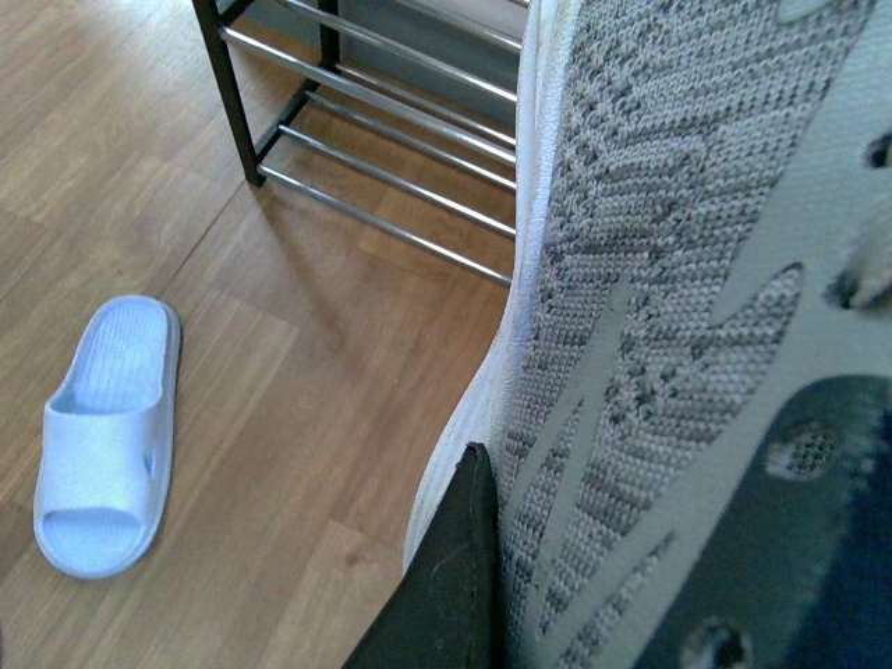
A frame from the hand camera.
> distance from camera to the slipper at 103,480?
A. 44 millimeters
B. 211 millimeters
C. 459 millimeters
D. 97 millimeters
C. 459 millimeters
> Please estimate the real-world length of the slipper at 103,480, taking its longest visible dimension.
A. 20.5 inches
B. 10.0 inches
B. 10.0 inches
